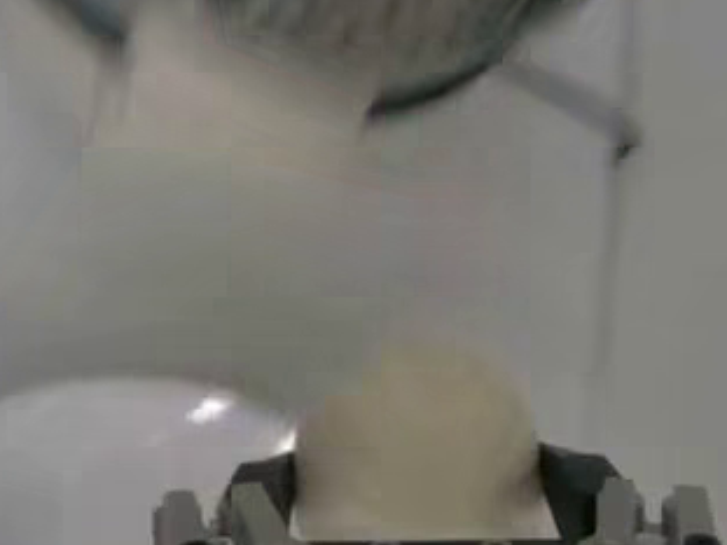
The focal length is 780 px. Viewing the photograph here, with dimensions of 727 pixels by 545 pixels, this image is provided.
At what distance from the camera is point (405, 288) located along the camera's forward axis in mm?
511

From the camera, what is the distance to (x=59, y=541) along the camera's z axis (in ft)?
1.312

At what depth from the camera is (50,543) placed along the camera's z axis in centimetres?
39.8

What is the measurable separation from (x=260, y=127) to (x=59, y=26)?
229mm

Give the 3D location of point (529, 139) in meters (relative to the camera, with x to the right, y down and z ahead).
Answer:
(0.121, -0.096, 0.562)

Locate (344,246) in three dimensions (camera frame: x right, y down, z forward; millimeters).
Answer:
(-11, -16, 496)

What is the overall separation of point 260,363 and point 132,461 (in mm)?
92

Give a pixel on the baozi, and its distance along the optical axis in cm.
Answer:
[417, 445], 22.4 cm

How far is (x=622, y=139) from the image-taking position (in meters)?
0.590

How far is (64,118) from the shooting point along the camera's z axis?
43.5cm

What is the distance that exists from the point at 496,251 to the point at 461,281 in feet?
0.120

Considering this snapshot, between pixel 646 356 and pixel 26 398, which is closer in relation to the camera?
pixel 26 398

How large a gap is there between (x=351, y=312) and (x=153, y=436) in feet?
0.470

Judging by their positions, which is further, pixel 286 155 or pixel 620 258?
pixel 620 258

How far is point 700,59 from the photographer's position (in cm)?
61.7

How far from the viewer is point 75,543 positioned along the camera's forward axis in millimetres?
403

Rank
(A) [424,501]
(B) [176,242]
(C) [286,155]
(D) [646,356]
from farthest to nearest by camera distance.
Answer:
(D) [646,356] → (B) [176,242] → (C) [286,155] → (A) [424,501]

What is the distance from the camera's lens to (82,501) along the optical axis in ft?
1.332
